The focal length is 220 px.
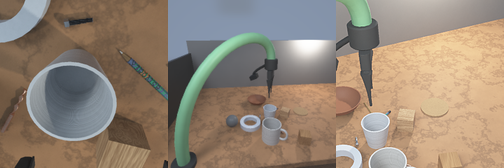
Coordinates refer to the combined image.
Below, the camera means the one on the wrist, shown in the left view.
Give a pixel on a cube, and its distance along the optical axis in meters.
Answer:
(122,145), 0.243 meters

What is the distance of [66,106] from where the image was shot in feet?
0.79

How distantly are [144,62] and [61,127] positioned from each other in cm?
11.8

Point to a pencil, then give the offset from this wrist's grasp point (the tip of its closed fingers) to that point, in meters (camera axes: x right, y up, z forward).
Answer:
[151, 81], offset (0.070, 0.045, 0.134)

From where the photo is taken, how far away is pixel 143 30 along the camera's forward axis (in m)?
0.24

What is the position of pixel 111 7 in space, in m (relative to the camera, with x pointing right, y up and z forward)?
(0.029, 0.079, 0.229)

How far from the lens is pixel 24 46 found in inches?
9.80

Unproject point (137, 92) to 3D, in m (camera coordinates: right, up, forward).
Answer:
(0.065, -0.010, 0.269)

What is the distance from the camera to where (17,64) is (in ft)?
0.85

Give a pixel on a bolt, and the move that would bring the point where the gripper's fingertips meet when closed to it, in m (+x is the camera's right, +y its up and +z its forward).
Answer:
(76, 22), offset (-0.016, 0.107, 0.109)

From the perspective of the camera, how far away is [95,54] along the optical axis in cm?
25.0

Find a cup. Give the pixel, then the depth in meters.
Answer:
(72,97), 0.255 meters

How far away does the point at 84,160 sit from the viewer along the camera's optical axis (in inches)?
12.48

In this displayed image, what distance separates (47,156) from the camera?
317 mm

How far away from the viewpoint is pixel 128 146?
243 millimetres

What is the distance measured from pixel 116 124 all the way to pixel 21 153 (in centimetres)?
14.7
